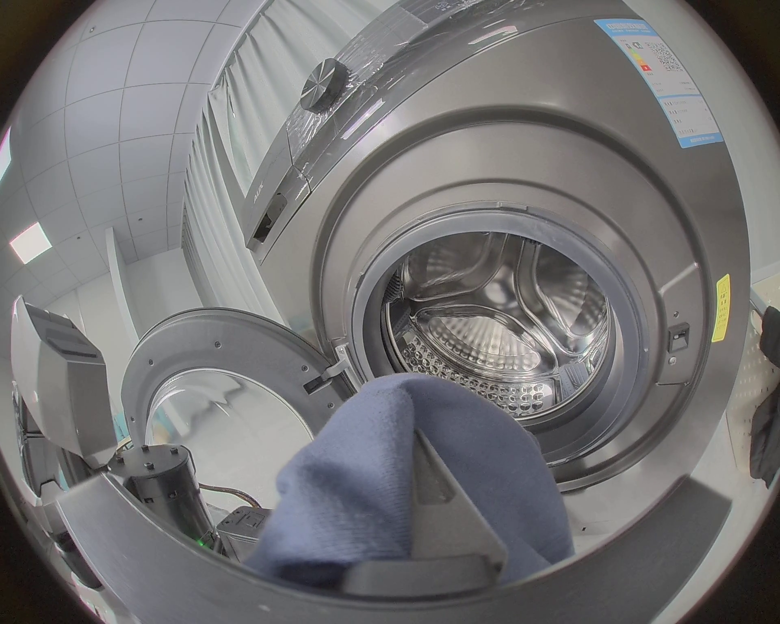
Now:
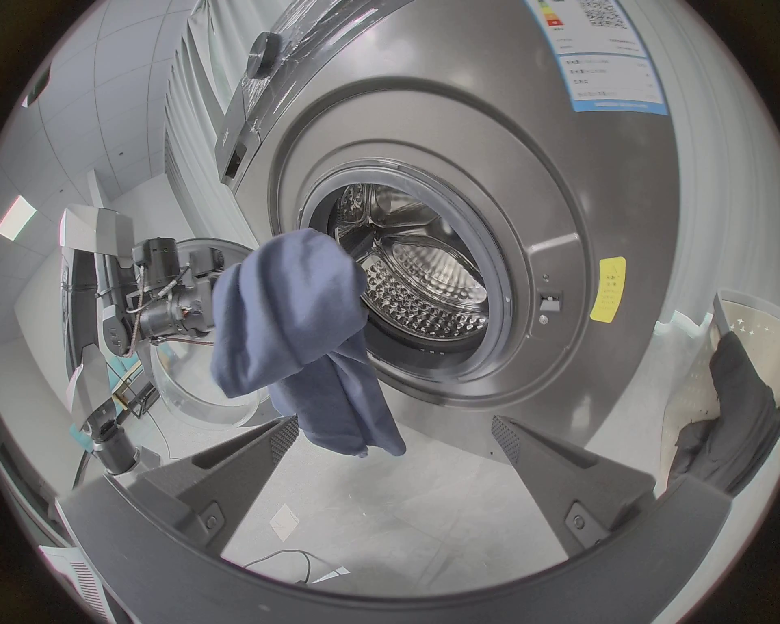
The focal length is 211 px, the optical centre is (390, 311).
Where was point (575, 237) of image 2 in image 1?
[695, 265]
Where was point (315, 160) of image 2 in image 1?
[388, 209]
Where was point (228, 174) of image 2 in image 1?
[257, 237]
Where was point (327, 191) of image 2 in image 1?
[409, 246]
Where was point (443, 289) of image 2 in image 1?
[492, 362]
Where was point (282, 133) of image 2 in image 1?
[343, 177]
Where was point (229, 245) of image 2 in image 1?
[255, 320]
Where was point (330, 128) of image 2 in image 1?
[417, 168]
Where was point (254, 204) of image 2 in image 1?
[288, 272]
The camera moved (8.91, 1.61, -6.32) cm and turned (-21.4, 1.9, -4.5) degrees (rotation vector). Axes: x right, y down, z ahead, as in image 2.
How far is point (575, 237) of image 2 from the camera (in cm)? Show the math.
In image 1: (695, 265)
Lens distortion: too large to triangulate
Depth by eye ≈ 11.3 cm
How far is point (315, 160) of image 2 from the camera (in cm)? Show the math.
In image 1: (388, 209)
Lens distortion: too large to triangulate
Depth by eye ≈ 20.2 cm
